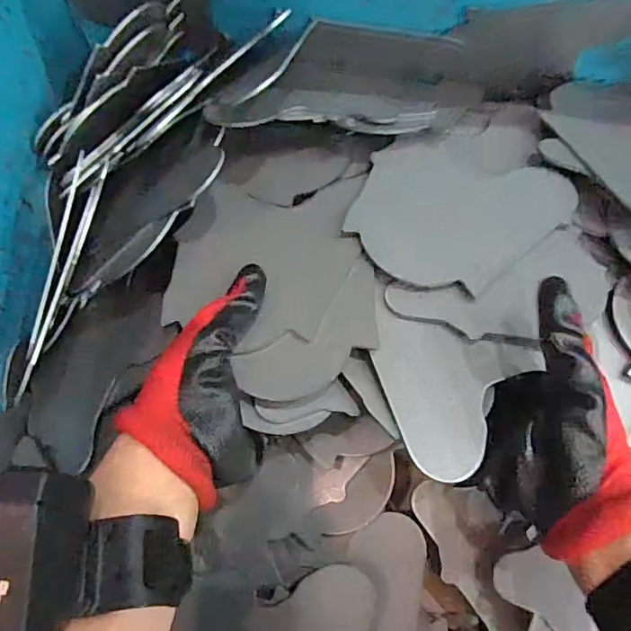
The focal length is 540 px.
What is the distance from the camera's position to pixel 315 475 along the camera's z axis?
0.361 meters

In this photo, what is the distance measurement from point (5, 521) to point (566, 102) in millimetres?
448

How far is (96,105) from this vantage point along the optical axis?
14.65 inches

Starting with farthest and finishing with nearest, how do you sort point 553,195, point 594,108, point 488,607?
1. point 594,108
2. point 553,195
3. point 488,607

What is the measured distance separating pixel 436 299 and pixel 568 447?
0.110 m

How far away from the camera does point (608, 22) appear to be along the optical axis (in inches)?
15.38

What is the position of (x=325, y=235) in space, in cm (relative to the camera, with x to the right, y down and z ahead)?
(0.7, -5.2, 35.5)

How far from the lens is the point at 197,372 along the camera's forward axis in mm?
281

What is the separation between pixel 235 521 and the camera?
36.3 centimetres

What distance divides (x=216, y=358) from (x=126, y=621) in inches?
4.96

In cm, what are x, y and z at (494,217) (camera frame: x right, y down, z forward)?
(12.0, -6.6, 36.5)

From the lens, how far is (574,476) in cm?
27.2

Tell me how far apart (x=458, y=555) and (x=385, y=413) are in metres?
0.115

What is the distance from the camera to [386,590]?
344mm

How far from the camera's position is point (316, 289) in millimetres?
336

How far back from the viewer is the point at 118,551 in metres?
0.223

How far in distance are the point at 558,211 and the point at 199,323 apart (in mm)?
252

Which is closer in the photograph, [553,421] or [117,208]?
[553,421]

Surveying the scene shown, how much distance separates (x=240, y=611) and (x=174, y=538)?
13.6 cm

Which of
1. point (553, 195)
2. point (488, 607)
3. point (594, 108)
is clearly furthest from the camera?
point (594, 108)

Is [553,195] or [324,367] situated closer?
[324,367]

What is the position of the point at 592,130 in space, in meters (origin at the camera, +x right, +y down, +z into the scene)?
(0.203, -0.135, 0.399)

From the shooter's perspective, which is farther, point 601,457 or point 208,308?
point 208,308
